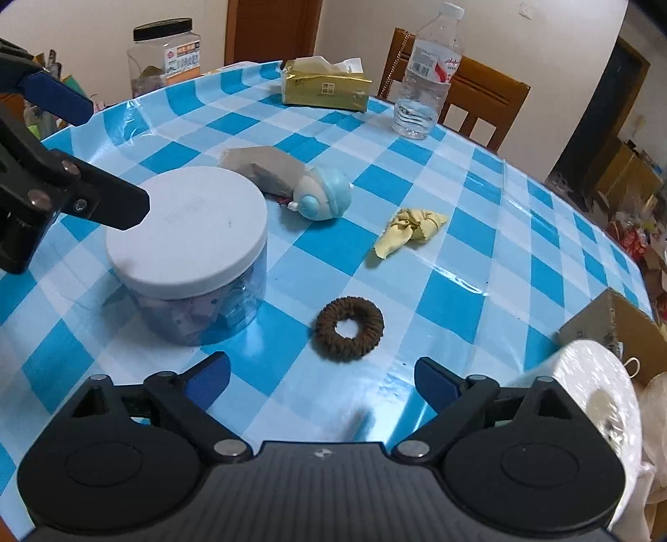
| line length point (176,72) to point (413,29) (centimeters) | 178.4 |
| viewer distance to point (259,113) (centimeters) | 40.0 |
| nearest pick (point (88,333), point (359,200)) | point (88,333) |
| point (359,200) to point (88,333) dist (centimeters) | 27.5 |
| point (146,129) camera distance (centimeters) | 33.0 |
| point (176,72) camera depth (centimeters) | 34.1 |
